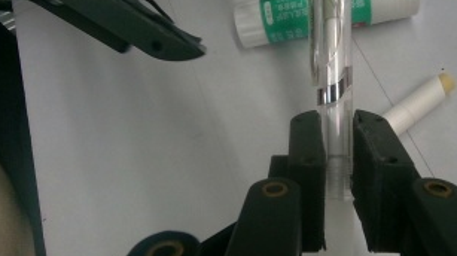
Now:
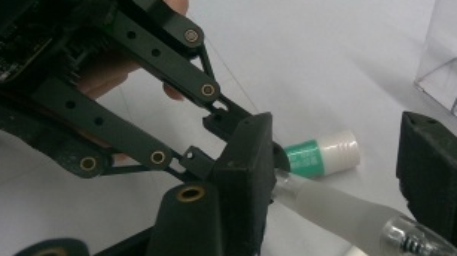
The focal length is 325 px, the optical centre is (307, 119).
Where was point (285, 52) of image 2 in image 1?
out of view
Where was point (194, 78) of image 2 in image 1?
moved
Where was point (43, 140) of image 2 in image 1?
moved
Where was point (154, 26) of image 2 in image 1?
out of view
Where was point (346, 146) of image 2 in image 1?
out of view
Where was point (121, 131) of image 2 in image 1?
moved
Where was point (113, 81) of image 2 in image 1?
out of view
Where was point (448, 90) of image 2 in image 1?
out of view
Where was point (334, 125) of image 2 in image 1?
out of view
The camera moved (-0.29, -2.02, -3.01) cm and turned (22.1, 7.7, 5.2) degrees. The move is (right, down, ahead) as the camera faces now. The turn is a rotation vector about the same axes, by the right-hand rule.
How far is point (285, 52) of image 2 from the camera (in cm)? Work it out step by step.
Same point in image 1: out of view, so can't triangulate
Depth by eye ~ 30.9 cm
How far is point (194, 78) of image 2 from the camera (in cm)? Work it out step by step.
Same point in image 1: it moved, so can't triangulate
Depth by eye ~ 12.8 cm
